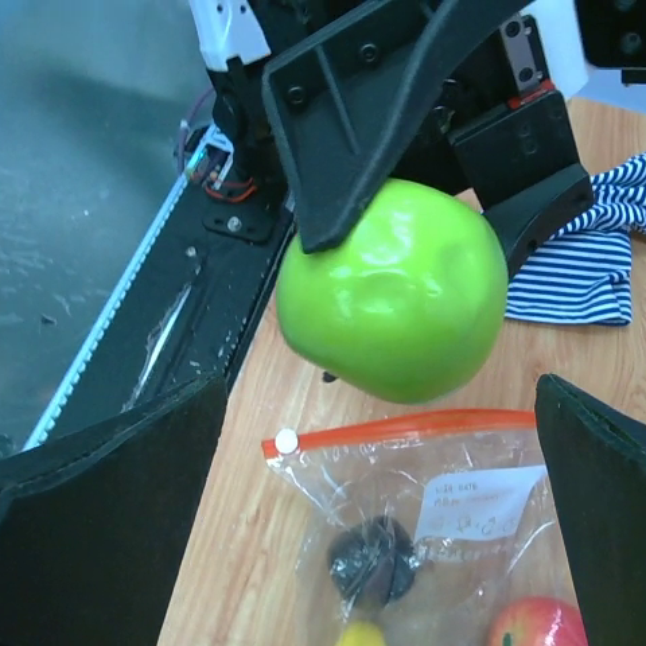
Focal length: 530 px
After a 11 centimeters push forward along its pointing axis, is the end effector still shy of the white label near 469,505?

Nope

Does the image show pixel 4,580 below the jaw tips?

Yep

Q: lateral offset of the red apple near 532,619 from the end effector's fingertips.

Right by 9.7 centimeters

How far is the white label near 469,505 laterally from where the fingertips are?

Right by 5.4 centimeters

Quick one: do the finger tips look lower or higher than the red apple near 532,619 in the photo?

Higher

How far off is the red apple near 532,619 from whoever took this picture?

35.7 centimeters

